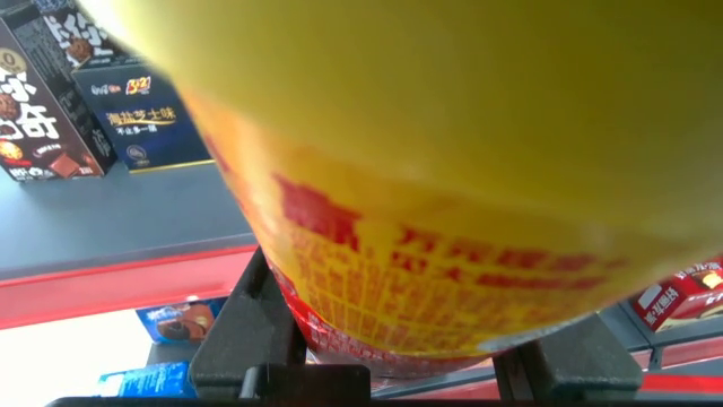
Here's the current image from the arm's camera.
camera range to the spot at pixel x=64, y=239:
0.301m
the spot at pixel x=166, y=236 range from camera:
0.299m
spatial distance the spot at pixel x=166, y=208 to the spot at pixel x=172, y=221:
0.019m
